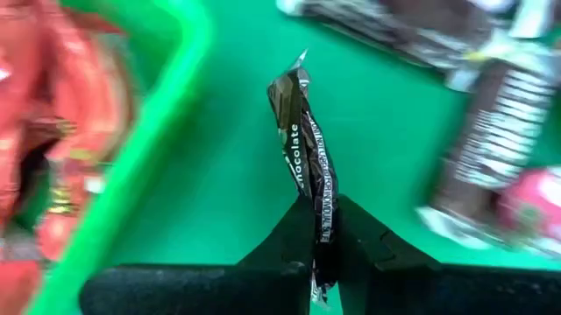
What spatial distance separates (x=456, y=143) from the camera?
0.12 metres

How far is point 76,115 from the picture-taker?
0.09 meters

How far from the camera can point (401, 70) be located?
0.400ft

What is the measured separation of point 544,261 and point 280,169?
0.13m

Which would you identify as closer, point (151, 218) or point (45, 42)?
point (45, 42)

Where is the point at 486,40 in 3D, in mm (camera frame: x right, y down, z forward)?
(80, -47, 110)

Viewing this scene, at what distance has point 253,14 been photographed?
0.12 m

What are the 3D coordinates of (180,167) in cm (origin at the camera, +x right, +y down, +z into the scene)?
(-4.5, 0.3, 12.4)

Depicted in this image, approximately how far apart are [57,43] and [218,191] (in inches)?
2.94

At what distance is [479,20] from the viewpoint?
0.11 m

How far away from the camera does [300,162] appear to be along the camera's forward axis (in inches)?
3.61

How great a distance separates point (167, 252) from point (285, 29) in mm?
111

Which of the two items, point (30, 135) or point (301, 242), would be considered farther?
point (30, 135)

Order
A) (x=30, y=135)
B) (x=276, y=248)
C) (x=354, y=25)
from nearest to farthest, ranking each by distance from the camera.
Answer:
1. (x=276, y=248)
2. (x=30, y=135)
3. (x=354, y=25)

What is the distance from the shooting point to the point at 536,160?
12.7cm

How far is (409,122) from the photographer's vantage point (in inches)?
4.89

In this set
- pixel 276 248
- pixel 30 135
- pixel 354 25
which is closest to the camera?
pixel 276 248

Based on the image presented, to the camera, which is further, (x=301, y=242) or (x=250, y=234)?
(x=250, y=234)

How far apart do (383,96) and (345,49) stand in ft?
0.09

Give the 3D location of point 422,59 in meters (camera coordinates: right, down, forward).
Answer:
(0.056, -0.041, 0.113)

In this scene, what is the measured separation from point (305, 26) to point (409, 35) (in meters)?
0.04

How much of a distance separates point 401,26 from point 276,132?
64mm

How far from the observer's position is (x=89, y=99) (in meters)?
0.08
